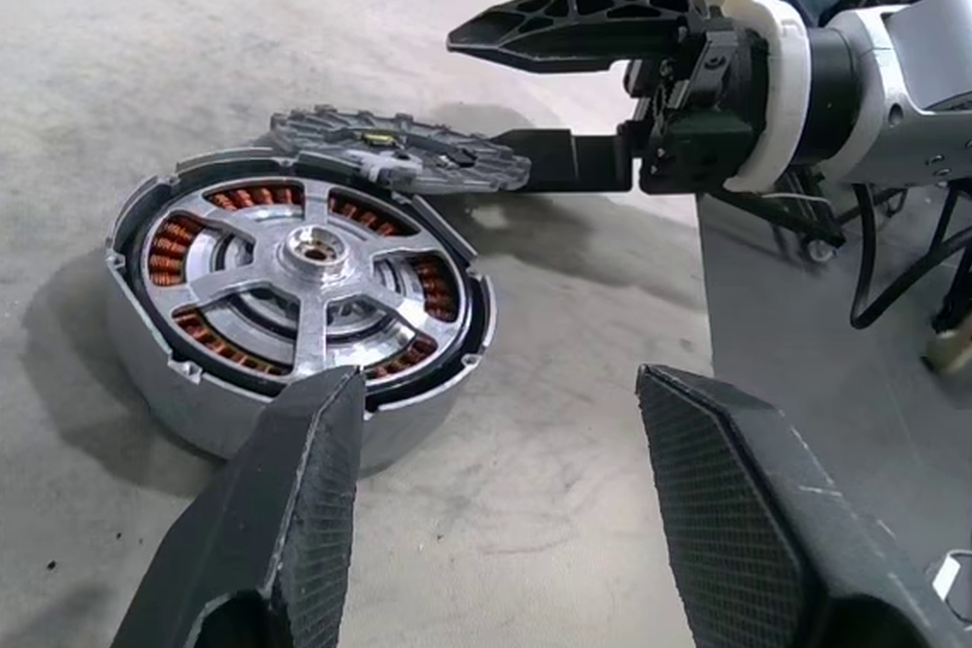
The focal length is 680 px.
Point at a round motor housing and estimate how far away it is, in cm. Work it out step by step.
Location: (264, 268)
Opposite edges: (108, 290), (493, 323)
Size in pixels = √((493 − 108)² + (323 − 290)²) = 386 px
Real size ≈ 8.5 cm
Distance = focal length × real size / size in pixels = 680 × 8.5 / 386 = 15.0 cm
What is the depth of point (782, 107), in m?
0.222
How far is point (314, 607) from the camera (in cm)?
7.1
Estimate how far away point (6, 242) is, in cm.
16.5
